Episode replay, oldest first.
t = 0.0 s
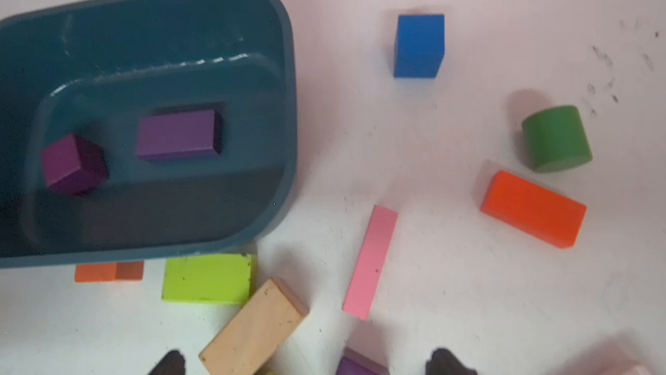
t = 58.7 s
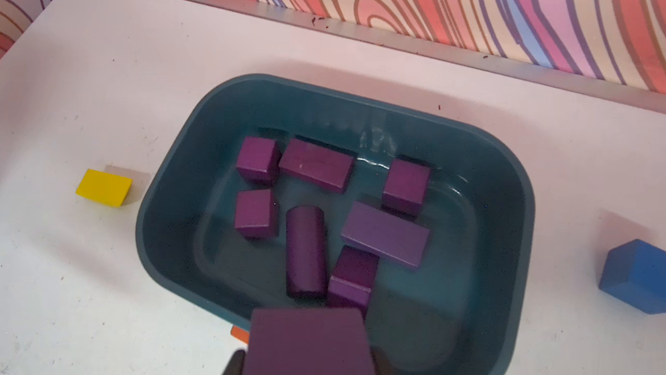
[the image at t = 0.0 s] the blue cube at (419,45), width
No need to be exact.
Something like 3 centimeters.
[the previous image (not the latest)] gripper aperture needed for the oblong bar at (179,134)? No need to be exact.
Maybe 3 centimeters.
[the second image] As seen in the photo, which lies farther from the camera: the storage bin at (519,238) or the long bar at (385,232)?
Probably the long bar.
